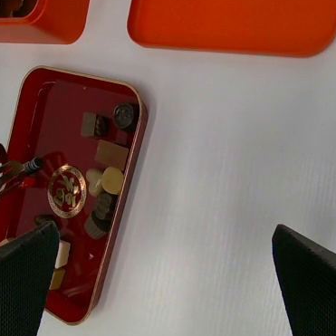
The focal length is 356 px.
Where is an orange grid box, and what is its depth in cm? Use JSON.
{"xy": [15, 28], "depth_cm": 35.5}
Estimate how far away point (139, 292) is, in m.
0.331
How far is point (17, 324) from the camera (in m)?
0.111
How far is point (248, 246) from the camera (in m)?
0.282
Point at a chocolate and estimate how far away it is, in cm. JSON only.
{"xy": [113, 180], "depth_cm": 32.5}
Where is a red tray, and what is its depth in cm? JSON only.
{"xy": [29, 121], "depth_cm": 39.5}
